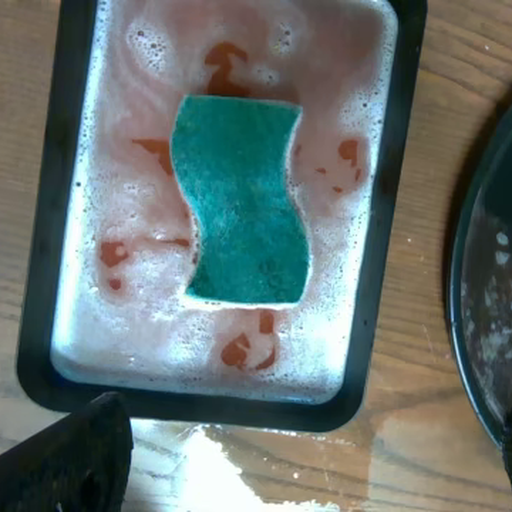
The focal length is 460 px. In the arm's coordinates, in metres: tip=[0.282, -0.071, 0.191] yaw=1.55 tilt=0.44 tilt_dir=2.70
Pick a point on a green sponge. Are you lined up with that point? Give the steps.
Green sponge: pixel (233, 134)
Where the gripper would land: (256, 295)
Offset right in the picture: about -0.014 m
Offset up in the picture: about 0.095 m
Picture right, in the arm's axes = (cos(yaw), sin(yaw)) = (cos(1.55), sin(1.55)) = (0.021, 1.000)
Picture up, in the arm's axes = (-sin(yaw), cos(yaw)) = (-1.000, 0.021)
Move = offset right * picture right + offset up * picture up = -0.014 * (0.021, 1.000) + 0.095 * (-1.000, 0.021) = (-0.095, -0.012) m
Target = tip + move = (0.282, -0.071) + (-0.095, -0.012) = (0.187, -0.083) m
Distance to move = sqrt((-0.095)^2 + (-0.012)^2) = 0.096 m
Lined up (within 0.02 m)? 0.096 >= 0.02, so no
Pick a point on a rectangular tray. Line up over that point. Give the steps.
Rectangular tray: pixel (63, 396)
Where the gripper would land: (256, 295)
Offset right in the picture: about -0.106 m
Offset up in the picture: about -0.052 m
Picture right, in the arm's axes = (cos(yaw), sin(yaw)) = (cos(1.55), sin(1.55)) = (0.021, 1.000)
Picture up, in the arm's axes = (-sin(yaw), cos(yaw)) = (-1.000, 0.021)
Move = offset right * picture right + offset up * picture up = -0.106 * (0.021, 1.000) + (-0.052) * (-1.000, 0.021) = (0.050, -0.107) m
Target = tip + move = (0.282, -0.071) + (0.050, -0.107) = (0.332, -0.178) m
Distance to move = sqrt(0.050^2 + (-0.107)^2) = 0.118 m
Lined up before the move (within 0.02 m)? 0.118 >= 0.02, so no
